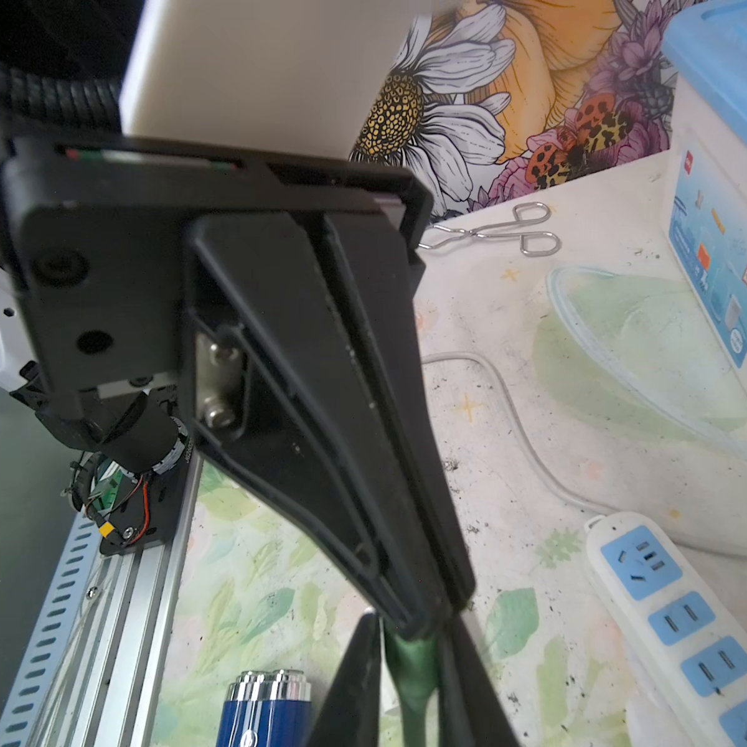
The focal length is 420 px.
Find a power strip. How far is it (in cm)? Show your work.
Location: (732, 701)
Edges: (655, 679), (733, 616)
Span in the image = √((733 - 655)² + (679 - 616)²) = 100 px
Physical span ≈ 5.5 cm
Depth = focal length × physical span / span in the image = 420 × 5.5 / 100 = 23.1 cm
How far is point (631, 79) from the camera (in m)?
0.577
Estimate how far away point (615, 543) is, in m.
0.269
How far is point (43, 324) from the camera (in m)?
0.087
